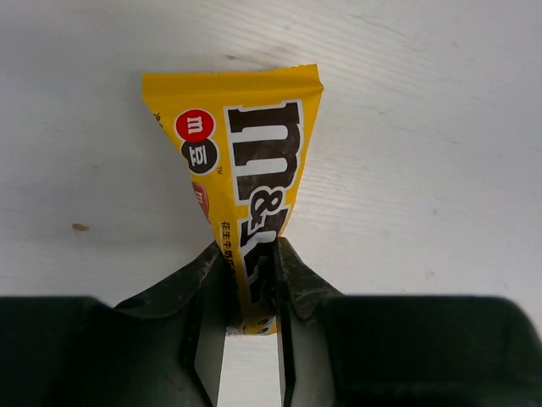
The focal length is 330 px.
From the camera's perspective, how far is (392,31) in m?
0.146

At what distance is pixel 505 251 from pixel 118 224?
233mm

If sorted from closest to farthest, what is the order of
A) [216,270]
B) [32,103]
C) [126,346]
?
[126,346]
[216,270]
[32,103]

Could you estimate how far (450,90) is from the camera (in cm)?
16.2

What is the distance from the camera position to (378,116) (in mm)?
160

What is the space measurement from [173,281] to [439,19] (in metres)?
0.158

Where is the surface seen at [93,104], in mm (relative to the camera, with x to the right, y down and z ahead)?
(-70, -42, 135)

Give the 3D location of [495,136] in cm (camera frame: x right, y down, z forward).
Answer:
(12.5, -3.8, 17.8)

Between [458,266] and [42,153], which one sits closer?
[42,153]

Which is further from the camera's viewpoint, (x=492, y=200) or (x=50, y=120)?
(x=492, y=200)

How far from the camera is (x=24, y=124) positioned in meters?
0.132

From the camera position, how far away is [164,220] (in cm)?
16.0

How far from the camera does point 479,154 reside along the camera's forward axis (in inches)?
7.10

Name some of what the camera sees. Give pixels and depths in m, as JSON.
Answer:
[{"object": "yellow packet", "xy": [255, 161], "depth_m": 0.115}]

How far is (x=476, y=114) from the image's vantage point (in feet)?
0.558

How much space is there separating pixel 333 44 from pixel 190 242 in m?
0.114

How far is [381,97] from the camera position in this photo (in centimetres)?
15.7

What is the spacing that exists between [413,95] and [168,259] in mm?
146
